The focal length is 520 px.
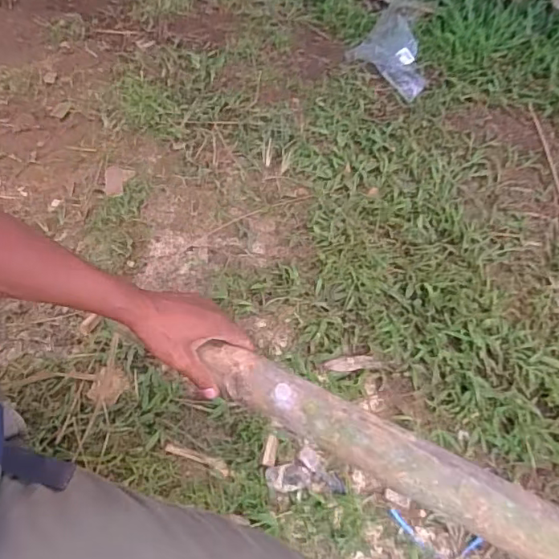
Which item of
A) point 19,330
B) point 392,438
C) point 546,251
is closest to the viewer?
point 392,438

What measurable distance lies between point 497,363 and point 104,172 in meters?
0.767

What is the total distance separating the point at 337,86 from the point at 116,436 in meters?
0.912

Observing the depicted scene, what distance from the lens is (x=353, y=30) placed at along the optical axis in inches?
53.75

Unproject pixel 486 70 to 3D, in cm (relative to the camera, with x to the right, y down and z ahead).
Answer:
(47.5, -49.1, 133.5)

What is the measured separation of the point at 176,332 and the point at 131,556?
0.799 feet

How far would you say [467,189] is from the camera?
1106 millimetres

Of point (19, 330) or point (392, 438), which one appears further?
point (19, 330)

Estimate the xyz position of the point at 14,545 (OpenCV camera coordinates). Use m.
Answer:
(-0.192, 0.193, 0.347)

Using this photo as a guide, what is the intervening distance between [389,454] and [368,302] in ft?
1.322

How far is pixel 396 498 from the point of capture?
0.749 m

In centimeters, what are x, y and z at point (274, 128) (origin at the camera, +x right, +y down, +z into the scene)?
(-1.9, -31.1, 110.6)

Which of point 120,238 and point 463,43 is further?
point 463,43

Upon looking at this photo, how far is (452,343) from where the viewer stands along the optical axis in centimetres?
88.3

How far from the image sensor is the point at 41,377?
739mm

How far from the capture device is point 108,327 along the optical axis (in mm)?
800

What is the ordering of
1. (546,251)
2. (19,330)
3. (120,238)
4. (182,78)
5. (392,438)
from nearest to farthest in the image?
(392,438), (19,330), (120,238), (546,251), (182,78)

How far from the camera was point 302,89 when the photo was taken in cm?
120.6

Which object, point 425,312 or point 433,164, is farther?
point 433,164

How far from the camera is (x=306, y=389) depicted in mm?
561

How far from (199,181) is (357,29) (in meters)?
0.659

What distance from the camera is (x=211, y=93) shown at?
3.735 ft

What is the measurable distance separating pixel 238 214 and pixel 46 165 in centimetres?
38.8
